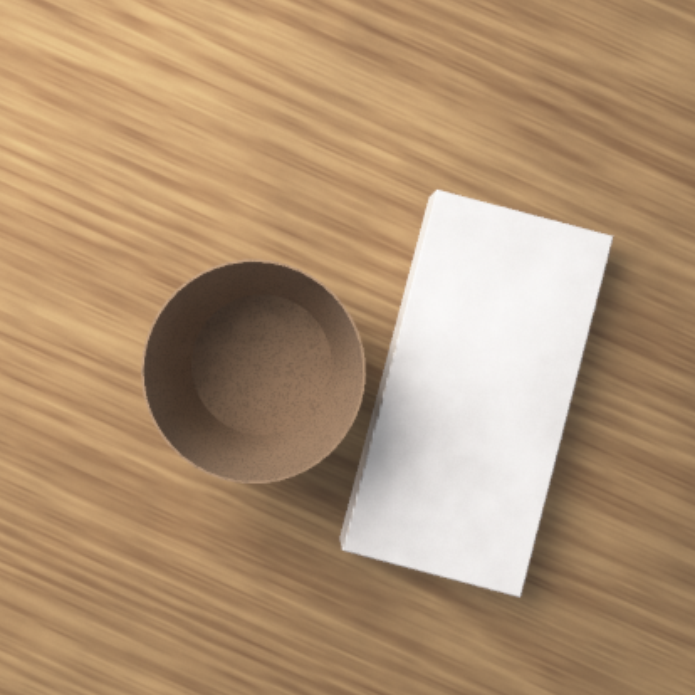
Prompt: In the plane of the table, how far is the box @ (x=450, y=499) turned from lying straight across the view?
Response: 75°

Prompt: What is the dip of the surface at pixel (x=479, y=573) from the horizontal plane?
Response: 0°

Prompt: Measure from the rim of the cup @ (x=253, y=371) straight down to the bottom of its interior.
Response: 7.5 centimeters

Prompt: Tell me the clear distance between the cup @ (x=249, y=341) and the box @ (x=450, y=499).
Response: 2.0 centimeters

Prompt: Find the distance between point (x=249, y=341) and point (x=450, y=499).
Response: 13.2 centimeters

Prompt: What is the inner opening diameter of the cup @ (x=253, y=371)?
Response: 9.6 centimeters

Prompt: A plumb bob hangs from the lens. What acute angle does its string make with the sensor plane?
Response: 86°

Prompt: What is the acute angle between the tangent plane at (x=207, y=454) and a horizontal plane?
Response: 85°

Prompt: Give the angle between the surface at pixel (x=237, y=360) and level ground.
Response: 0°

